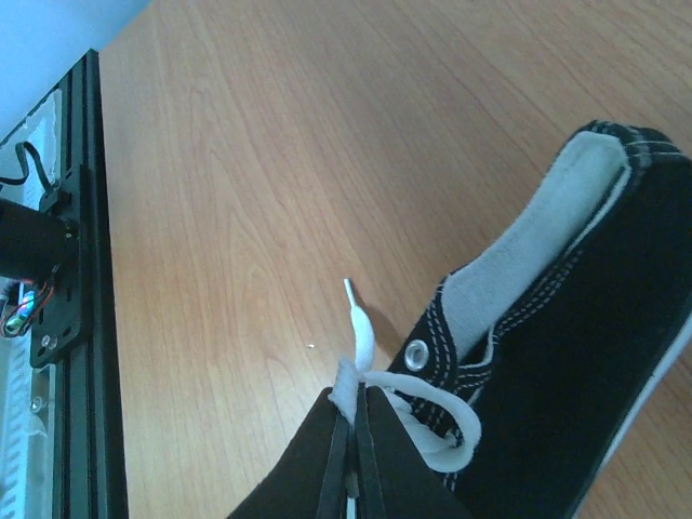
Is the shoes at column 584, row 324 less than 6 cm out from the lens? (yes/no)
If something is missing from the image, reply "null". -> No
